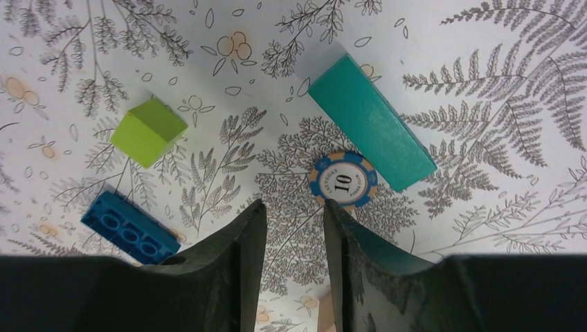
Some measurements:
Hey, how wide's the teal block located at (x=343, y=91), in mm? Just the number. 25
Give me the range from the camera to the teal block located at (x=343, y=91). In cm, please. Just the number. 14.3
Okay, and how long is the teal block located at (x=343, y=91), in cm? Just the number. 7.5
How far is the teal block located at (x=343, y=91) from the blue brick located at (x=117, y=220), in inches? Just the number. 6.9
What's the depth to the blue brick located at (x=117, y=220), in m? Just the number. 0.204
